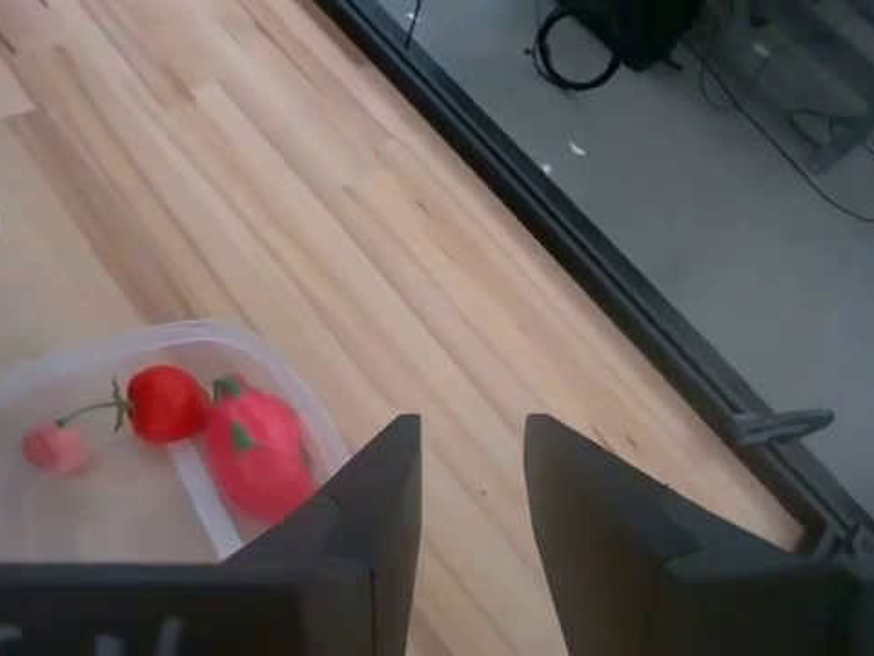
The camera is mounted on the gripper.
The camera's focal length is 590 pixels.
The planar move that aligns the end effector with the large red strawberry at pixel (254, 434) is 0.091 m left and 0.086 m down.
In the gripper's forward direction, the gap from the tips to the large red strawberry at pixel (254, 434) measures 0.145 m.
